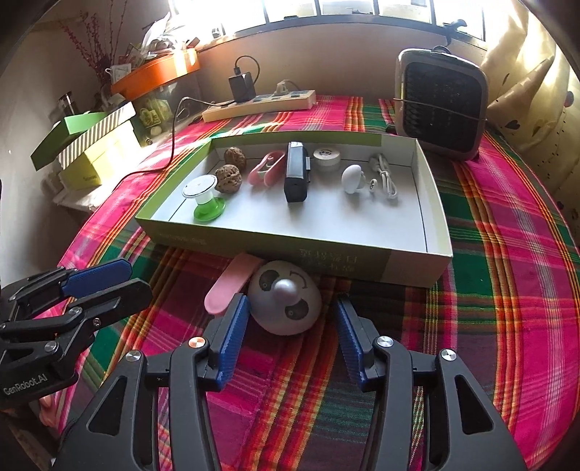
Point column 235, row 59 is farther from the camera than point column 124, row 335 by 32.0 cm.
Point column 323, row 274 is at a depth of 14.2 cm.
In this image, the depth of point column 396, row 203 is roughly 17.4 cm.
